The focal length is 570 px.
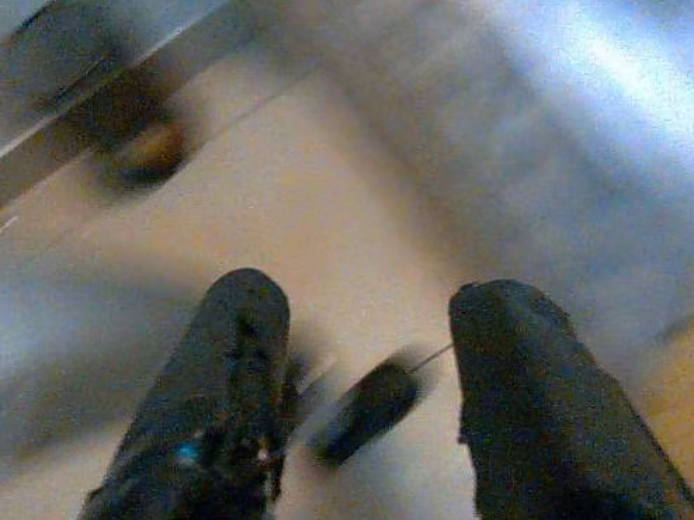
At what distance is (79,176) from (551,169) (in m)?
0.845

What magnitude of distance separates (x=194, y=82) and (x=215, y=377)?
0.945 meters

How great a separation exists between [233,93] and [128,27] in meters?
0.204

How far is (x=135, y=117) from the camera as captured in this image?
90.0 centimetres

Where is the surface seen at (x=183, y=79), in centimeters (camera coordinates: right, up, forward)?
(-27.6, 30.4, 93.9)

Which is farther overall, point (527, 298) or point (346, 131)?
point (346, 131)

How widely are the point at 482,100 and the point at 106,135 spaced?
724 millimetres

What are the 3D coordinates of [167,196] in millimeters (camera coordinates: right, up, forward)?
(-280, 99, 874)

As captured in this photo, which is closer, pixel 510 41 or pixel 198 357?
pixel 198 357

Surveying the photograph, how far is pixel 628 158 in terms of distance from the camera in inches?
8.90

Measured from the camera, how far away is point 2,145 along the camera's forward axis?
946 mm

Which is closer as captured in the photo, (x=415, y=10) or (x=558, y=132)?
(x=558, y=132)

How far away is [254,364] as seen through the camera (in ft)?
0.238

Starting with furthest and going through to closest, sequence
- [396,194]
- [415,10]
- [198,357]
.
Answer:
[396,194]
[415,10]
[198,357]

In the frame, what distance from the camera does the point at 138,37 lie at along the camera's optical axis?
2.979ft

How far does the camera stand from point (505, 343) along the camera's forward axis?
78 millimetres

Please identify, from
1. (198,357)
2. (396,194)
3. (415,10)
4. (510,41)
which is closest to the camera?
(198,357)

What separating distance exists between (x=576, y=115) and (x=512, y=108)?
67 mm

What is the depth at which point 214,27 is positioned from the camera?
3.097ft

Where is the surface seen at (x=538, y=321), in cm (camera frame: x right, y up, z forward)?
(2.7, -0.9, 8.1)

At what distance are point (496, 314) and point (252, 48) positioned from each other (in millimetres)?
917

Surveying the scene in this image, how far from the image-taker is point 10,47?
842mm

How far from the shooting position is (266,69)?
89.1cm
